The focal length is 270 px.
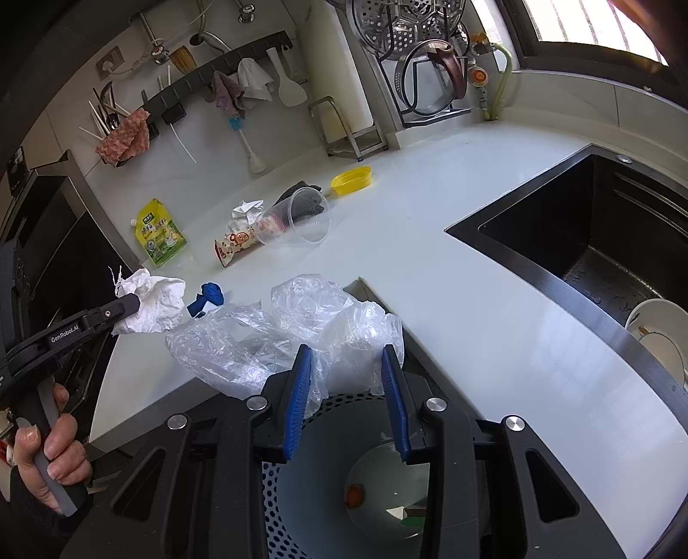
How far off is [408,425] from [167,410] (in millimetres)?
297

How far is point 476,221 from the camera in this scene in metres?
0.236

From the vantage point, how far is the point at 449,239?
0.759 feet

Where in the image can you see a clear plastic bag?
(280, 336)

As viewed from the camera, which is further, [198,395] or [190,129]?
[190,129]

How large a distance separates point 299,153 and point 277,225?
0.448 meters

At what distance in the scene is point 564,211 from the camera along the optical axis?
27.4 cm

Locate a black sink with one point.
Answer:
(602,224)

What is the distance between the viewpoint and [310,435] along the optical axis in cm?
32.4

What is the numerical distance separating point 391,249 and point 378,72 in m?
0.442

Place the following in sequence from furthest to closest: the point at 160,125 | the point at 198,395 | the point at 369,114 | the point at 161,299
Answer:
the point at 160,125
the point at 369,114
the point at 198,395
the point at 161,299

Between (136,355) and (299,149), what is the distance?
660 millimetres

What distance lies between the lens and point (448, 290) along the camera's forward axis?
19.0 cm

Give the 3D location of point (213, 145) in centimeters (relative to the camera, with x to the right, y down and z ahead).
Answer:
(-36.3, -40.6, 58.0)

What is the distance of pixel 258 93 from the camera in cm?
48.9

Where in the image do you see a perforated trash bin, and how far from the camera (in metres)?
[275,486], 0.264 metres

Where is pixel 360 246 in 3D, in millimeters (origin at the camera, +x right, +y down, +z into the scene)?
(16, -50, 280)

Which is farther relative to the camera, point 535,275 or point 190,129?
point 190,129

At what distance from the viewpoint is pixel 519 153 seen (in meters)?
0.320

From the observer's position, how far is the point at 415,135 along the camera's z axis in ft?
1.646
